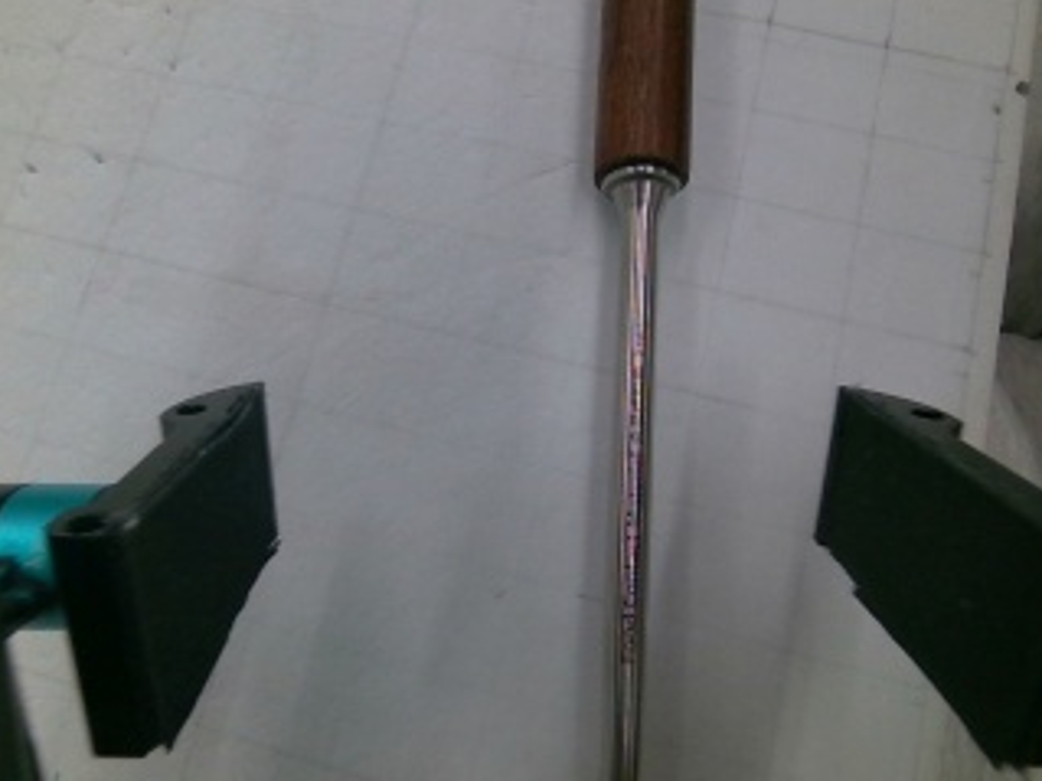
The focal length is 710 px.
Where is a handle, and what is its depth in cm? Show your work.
Pixel: (632, 142)
Endpoints: (599, 93), (690, 93)
Apparent size = 690 - 599 = 91 px
Actual size ~ 1.6 cm
Distance from the camera = focal length * actual size / apparent size = 710 * 1.6 / 91 = 12.5 cm
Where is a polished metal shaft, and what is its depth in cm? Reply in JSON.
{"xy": [638, 187], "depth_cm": 12.6}
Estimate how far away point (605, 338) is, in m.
0.132
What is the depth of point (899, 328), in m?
0.130
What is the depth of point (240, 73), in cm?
14.6
